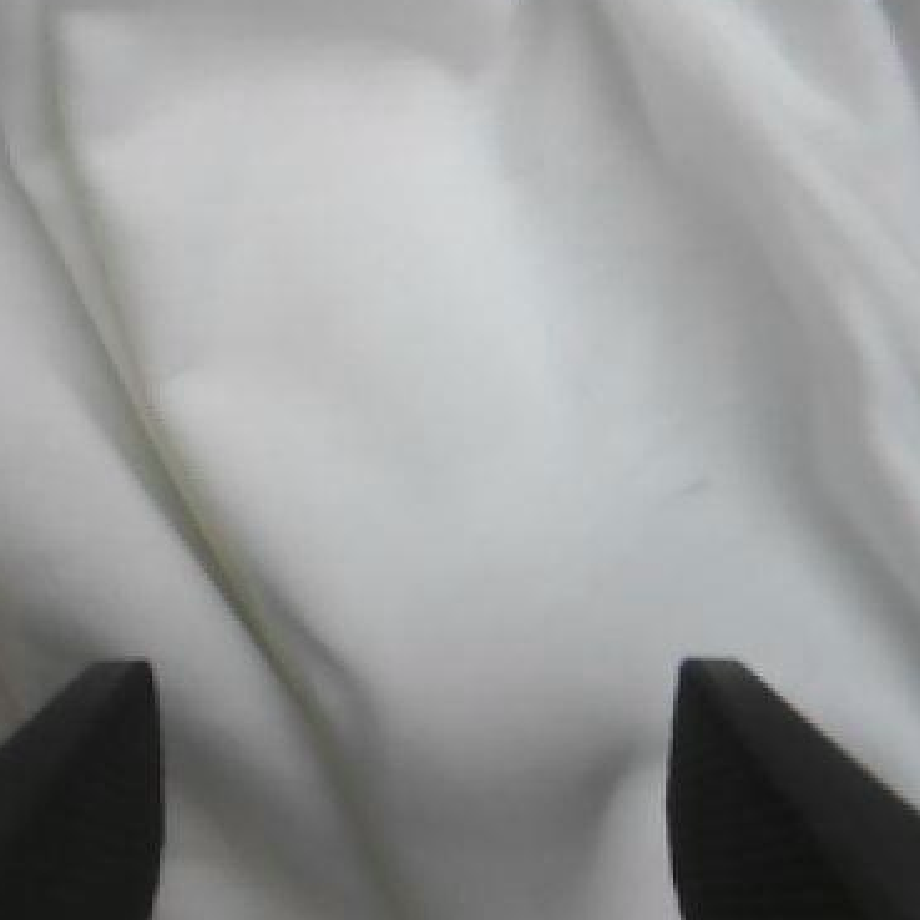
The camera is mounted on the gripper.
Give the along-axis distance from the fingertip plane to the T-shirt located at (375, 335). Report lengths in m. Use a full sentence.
The fingertips would come level with the T-shirt located at (375, 335) after a forward move of 0.037 m.
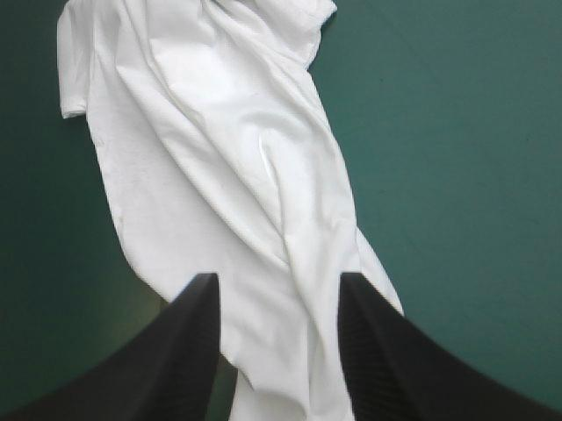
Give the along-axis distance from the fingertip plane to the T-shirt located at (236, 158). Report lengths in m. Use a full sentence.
The fingertips would come level with the T-shirt located at (236, 158) after a forward move of 0.222 m.
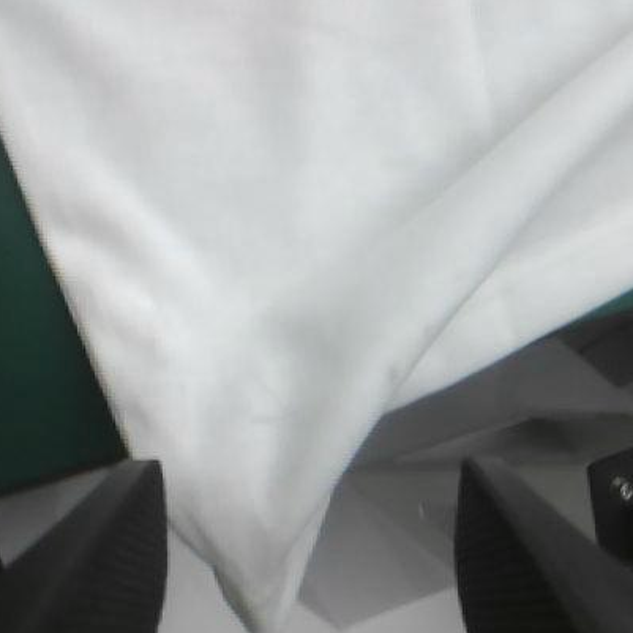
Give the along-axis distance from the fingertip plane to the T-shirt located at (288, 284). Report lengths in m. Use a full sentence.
The fingertips would come level with the T-shirt located at (288, 284) after a forward move of 0.096 m.
